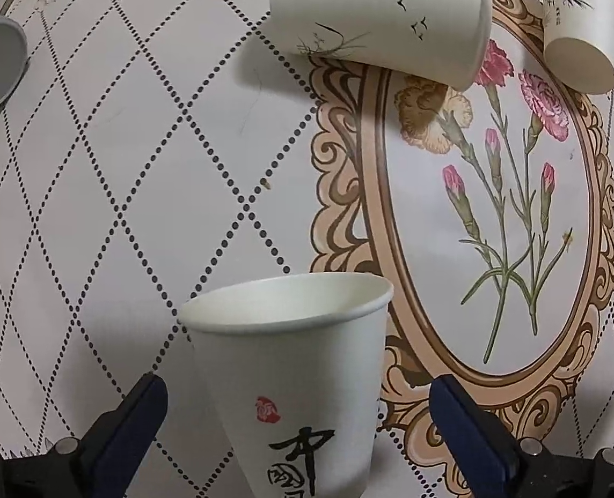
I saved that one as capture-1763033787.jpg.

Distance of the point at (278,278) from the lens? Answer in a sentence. Seen from the camera, the point at (278,278) lies at a depth of 14.8 centimeters.
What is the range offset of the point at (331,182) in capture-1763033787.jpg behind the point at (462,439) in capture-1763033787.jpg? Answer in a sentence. Seen from the camera, the point at (331,182) in capture-1763033787.jpg lies further off than the point at (462,439) in capture-1763033787.jpg by about 7.2 centimeters.
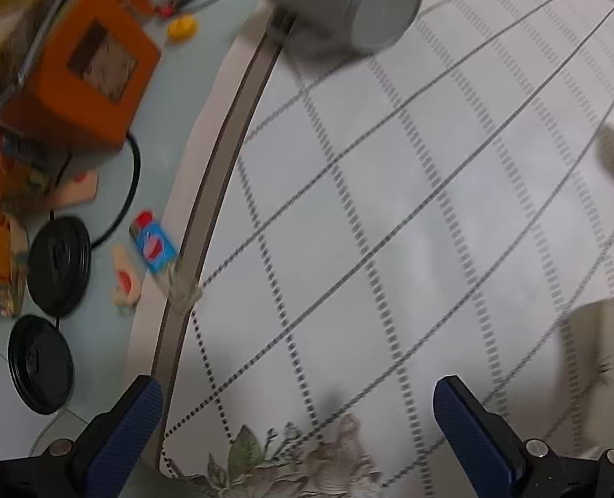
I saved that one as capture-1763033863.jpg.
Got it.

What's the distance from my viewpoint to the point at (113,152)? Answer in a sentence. Judging by eye, the point at (113,152) is 24.9 centimeters from the camera.
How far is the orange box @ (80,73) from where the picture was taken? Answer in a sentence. Relative to the camera, the orange box @ (80,73) sits at a depth of 17.6 centimeters.
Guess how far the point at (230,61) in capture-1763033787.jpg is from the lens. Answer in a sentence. Judging by eye, the point at (230,61) in capture-1763033787.jpg is 15.2 centimeters from the camera.
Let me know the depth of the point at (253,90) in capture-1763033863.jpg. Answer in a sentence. The point at (253,90) in capture-1763033863.jpg lies at roughly 22.8 centimeters from the camera.
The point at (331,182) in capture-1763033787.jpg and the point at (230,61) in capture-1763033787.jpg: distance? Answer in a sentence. The direct distance between the point at (331,182) in capture-1763033787.jpg and the point at (230,61) in capture-1763033787.jpg works out to 8.6 centimeters.
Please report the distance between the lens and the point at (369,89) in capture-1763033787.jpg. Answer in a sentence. Along the camera's viewing axis, the point at (369,89) in capture-1763033787.jpg is 15.2 centimeters out.
